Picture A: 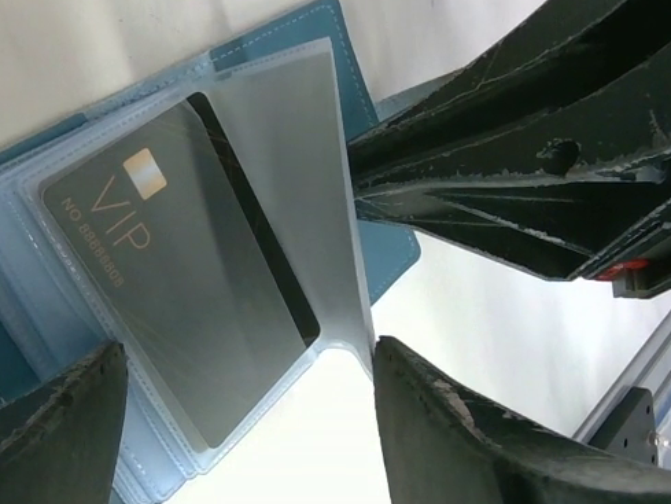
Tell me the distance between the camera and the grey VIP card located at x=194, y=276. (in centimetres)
15.9cm
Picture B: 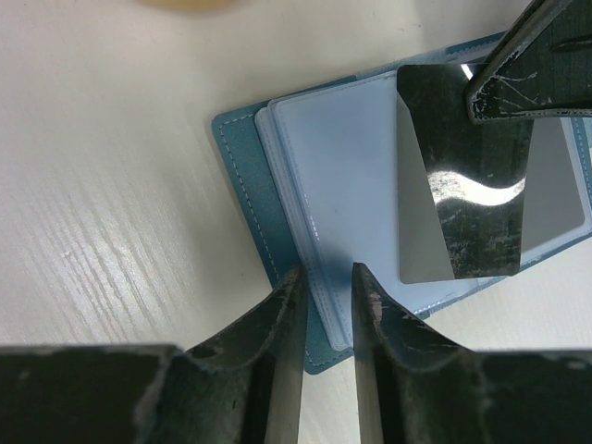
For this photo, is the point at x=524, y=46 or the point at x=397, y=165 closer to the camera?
the point at x=524, y=46
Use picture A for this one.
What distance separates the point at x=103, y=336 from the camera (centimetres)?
14.1cm
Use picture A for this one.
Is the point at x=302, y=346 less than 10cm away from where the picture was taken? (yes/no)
no
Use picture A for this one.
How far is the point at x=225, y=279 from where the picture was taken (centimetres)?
16.7cm
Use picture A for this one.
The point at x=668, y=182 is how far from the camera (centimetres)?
13.9cm
